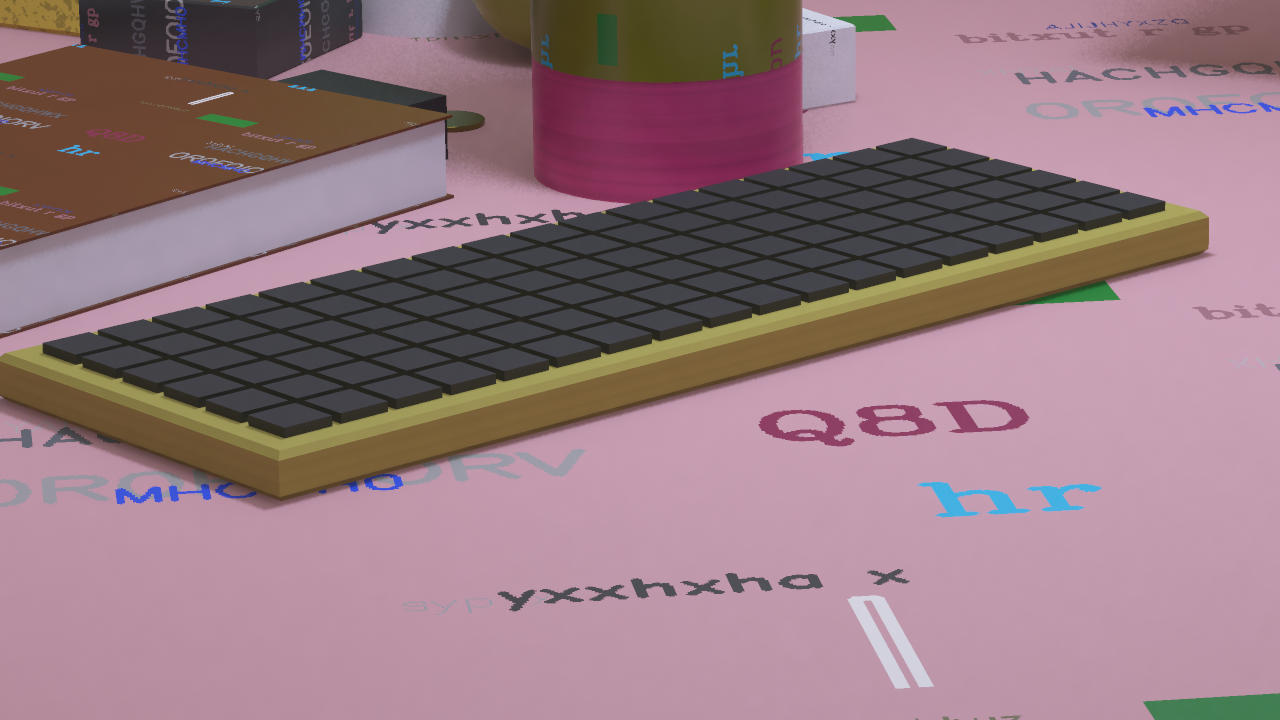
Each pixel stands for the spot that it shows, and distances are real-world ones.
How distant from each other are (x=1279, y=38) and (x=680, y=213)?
0.369 metres

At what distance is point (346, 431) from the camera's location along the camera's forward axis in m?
1.417

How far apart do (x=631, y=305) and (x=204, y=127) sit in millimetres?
222

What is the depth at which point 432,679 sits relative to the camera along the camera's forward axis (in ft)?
4.170

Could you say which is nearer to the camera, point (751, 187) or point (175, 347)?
point (175, 347)

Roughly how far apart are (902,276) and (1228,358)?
0.330 ft

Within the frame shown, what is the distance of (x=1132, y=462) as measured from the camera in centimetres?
142.8

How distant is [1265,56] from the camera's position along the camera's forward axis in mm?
1881

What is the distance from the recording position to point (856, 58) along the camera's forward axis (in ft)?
6.186

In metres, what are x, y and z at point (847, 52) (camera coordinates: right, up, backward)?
(0.071, 0.105, -1.815)

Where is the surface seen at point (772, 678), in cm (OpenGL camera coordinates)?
(3.2, -7.6, -126.9)

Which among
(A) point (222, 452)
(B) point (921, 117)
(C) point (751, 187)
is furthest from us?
(B) point (921, 117)

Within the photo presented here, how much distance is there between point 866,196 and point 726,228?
0.056m

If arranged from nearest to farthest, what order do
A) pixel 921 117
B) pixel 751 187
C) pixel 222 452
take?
pixel 222 452, pixel 751 187, pixel 921 117

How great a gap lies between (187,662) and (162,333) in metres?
0.230

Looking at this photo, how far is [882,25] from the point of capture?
6.349 ft

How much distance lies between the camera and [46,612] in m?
1.321

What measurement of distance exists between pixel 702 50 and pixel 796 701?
0.464m

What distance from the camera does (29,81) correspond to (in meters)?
1.749

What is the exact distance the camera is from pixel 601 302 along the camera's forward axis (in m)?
1.523

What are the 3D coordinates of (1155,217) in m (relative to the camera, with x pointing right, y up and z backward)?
(0.157, 0.043, -1.617)

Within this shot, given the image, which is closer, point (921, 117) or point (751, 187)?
point (751, 187)
